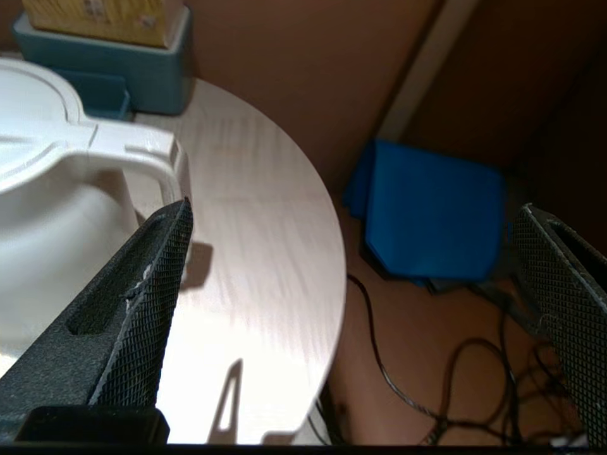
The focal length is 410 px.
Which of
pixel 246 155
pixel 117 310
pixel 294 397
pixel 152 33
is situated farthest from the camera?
pixel 246 155

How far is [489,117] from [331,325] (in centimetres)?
56.9

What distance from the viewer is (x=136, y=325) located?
80 millimetres

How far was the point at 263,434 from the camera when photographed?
32.2 centimetres

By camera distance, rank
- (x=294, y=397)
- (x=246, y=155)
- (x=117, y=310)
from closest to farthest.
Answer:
1. (x=117, y=310)
2. (x=294, y=397)
3. (x=246, y=155)

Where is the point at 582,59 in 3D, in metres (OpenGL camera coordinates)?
(0.463, 0.280, -0.649)

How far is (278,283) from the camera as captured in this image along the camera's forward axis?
40.4 centimetres

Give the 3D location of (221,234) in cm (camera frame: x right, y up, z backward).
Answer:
(-8.5, -0.7, -43.0)

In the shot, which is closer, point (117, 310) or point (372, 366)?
point (117, 310)

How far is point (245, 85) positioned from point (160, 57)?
23.8 centimetres

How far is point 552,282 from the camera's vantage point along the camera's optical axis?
9.5 centimetres

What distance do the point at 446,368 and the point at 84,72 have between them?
0.689m

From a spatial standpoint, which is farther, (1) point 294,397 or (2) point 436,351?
(2) point 436,351

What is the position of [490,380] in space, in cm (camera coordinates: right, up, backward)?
(33.0, -27.0, -69.8)

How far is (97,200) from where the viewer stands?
263 mm

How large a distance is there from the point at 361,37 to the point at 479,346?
22.71 inches

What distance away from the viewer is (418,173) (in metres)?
0.754

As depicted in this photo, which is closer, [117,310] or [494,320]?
[117,310]

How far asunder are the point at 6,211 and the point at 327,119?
62.4cm

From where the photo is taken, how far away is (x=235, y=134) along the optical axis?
1.711 ft

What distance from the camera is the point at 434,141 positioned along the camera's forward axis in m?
0.795

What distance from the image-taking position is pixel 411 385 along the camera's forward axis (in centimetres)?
68.0

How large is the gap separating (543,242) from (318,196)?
384 mm
